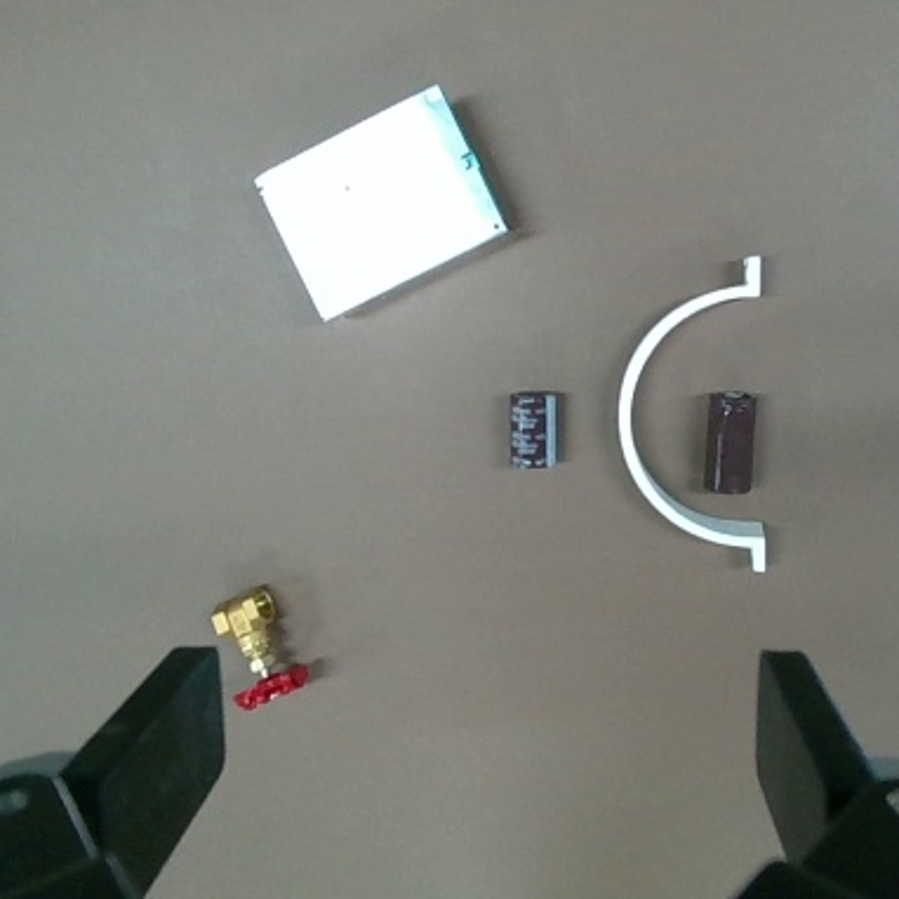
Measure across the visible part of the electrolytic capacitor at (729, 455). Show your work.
Actual span ≈ 6.4 cm
Endpoints: (727, 493), (733, 392)
Span in the image = √((733 - 727)² + (493 - 392)²) = 101 px
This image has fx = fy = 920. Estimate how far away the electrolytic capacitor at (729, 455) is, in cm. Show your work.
Depth = focal length · actual span / span in the image = 920 · 6.4 / 101 = 58.3 cm
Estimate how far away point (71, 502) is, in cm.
63.9
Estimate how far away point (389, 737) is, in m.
0.638
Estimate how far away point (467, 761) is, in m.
0.635
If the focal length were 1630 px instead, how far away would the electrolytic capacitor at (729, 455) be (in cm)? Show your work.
Depth = focal length · actual span / span in the image = 1630 · 6.4 / 101 = 103.3 cm
